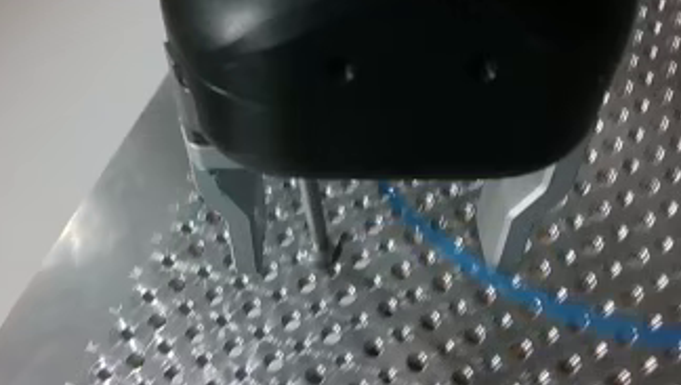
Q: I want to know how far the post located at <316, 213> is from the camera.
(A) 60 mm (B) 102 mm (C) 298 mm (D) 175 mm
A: C
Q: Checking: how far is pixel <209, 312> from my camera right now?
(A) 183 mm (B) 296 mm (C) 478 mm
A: B
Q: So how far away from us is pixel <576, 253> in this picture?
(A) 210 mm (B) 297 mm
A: B
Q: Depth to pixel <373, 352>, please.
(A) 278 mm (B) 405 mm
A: A
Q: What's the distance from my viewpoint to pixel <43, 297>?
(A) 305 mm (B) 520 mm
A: A
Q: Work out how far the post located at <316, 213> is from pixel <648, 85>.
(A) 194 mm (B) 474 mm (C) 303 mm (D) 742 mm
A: A
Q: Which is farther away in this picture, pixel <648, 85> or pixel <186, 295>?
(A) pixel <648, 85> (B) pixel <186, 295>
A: A
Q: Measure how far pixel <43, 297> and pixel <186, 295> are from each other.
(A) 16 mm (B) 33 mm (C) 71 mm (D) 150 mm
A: C
